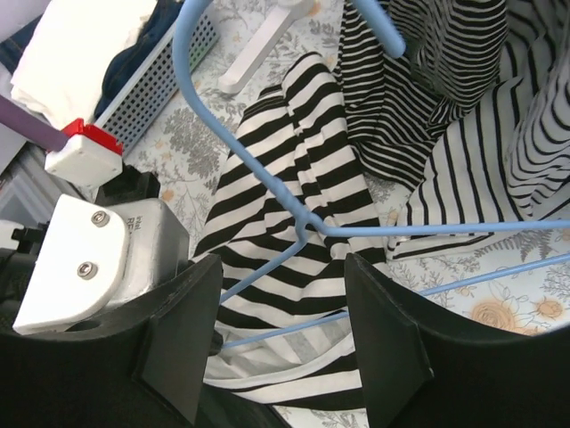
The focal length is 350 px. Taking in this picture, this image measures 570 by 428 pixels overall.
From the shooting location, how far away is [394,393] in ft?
0.264

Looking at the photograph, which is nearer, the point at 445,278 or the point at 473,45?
the point at 473,45

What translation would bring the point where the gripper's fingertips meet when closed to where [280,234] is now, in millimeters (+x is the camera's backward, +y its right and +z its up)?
(-260, -4, -1)

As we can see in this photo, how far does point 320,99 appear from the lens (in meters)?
0.455

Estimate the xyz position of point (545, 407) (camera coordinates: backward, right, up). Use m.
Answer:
(-0.039, 0.029, -0.021)

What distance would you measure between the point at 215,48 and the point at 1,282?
0.523 metres

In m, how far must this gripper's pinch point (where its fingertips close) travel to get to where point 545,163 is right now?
0.263

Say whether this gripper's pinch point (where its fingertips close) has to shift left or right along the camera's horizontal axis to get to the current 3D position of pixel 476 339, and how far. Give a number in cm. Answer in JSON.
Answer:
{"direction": "right", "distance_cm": 3.5}

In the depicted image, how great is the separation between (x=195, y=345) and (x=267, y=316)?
0.996 ft

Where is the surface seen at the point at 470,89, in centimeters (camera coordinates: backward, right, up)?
(-30.5, 16.3, 11.3)

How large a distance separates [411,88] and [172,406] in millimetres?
454

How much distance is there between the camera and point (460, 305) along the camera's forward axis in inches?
14.91

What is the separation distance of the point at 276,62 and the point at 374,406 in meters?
0.527

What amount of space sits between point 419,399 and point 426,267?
0.359 meters

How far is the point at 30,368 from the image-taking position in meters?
0.043

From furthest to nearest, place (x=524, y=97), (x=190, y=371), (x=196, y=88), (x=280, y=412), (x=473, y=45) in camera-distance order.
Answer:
(x=196, y=88), (x=280, y=412), (x=524, y=97), (x=473, y=45), (x=190, y=371)

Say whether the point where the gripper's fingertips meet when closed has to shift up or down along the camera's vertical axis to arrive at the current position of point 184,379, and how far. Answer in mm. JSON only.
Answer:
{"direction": "down", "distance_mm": 25}

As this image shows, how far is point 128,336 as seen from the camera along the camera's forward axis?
0.211 feet

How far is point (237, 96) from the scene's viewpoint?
1.779ft

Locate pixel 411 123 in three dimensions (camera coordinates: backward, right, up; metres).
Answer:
(-0.430, 0.155, 0.116)

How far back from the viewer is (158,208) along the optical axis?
0.124 m

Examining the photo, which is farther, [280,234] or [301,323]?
[280,234]

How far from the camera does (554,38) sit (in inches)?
13.10

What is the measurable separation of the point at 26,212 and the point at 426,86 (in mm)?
695

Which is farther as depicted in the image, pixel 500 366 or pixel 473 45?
pixel 473 45

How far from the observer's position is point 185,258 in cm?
14.4

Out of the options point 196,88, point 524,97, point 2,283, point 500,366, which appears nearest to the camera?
point 500,366
